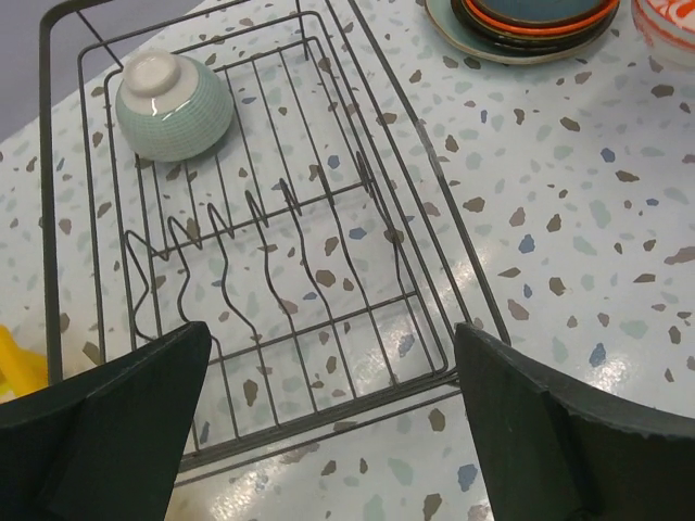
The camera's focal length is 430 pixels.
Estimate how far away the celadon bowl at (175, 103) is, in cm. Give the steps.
Real span ≈ 9.8 cm
Opposite edges: (162, 160), (185, 55)
Span in the image = sqrt((185 - 162)^2 + (160 - 55)^2) = 107 px
Distance = focal length * real span / span in the image = 430 * 9.8 / 107 = 39.4 cm
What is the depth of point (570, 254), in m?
0.35
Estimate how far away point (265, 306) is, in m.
0.36
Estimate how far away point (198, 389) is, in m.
0.14
